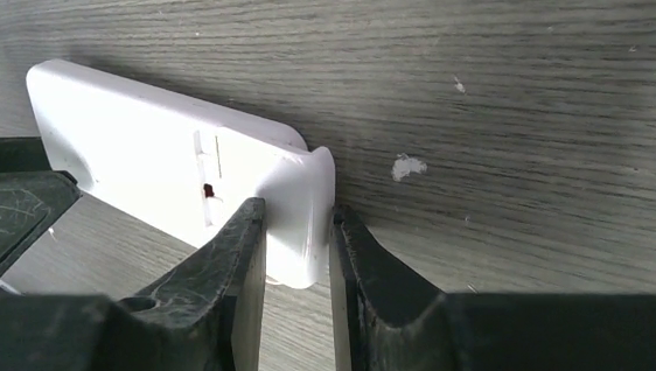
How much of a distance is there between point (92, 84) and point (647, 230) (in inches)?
6.75

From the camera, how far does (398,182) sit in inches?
5.37

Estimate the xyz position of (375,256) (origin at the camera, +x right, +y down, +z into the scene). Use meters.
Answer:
(0.009, 0.014, 0.102)

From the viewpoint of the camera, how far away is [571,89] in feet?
0.330

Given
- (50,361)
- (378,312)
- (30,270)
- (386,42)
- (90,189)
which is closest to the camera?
(50,361)

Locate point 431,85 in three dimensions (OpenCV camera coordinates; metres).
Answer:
(0.024, -0.023, 0.118)

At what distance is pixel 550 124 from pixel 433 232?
1.73 inches

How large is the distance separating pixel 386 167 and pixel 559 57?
0.052m

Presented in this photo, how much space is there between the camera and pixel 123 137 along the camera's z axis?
0.577 feet

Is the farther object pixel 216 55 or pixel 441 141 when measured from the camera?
pixel 216 55

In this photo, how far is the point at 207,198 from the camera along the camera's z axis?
0.165 metres

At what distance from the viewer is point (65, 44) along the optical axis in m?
0.211

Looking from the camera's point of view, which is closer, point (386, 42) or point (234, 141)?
point (386, 42)

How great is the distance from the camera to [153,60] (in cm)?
17.8

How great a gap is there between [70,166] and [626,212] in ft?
0.648

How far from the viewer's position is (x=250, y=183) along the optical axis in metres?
0.151

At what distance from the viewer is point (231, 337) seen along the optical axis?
84mm

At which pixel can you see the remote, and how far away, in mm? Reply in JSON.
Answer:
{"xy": [162, 158], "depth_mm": 168}
